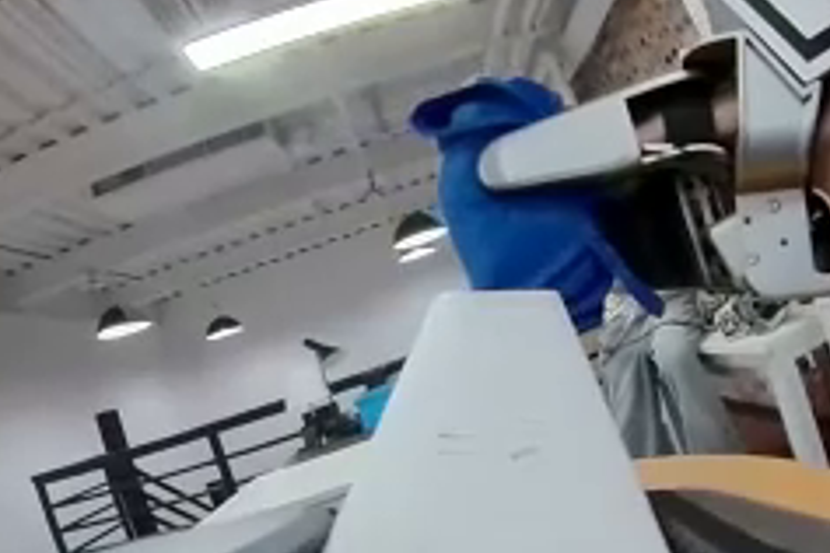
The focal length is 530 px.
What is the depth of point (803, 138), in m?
0.176
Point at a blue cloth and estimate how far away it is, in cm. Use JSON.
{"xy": [513, 236], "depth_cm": 22.0}
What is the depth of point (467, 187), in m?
0.231
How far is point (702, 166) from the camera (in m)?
0.203
